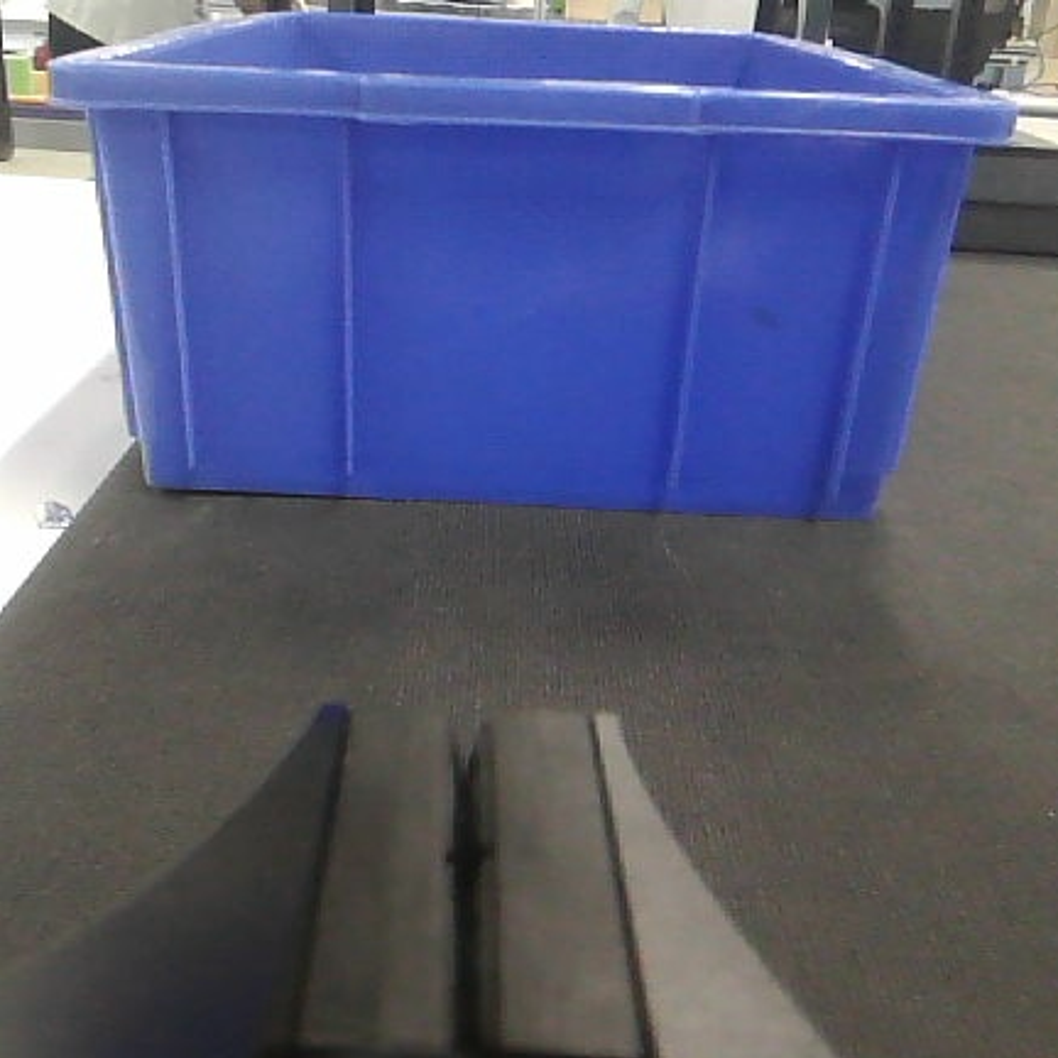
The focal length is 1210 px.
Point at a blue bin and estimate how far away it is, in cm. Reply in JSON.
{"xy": [432, 255], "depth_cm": 46.4}
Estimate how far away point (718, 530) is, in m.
0.501
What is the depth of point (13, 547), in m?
0.469
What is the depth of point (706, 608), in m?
0.440
